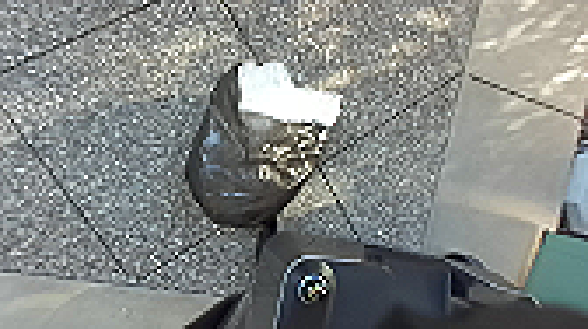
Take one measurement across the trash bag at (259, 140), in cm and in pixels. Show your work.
Real size ≈ 36.1 cm
Opposite edges: (226, 221), (286, 76)
Size in the image = √((286 - 226)² + (221 - 76)²) = 157 px
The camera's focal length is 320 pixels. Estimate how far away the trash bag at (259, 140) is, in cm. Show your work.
Depth = focal length × real size / size in the image = 320 × 36.1 / 157 = 73.6 cm
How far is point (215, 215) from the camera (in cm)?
71.3
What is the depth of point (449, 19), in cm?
108.7
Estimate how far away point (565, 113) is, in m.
1.30
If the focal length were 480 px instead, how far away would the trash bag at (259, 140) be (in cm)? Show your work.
Depth = focal length × real size / size in the image = 480 × 36.1 / 157 = 110.4 cm
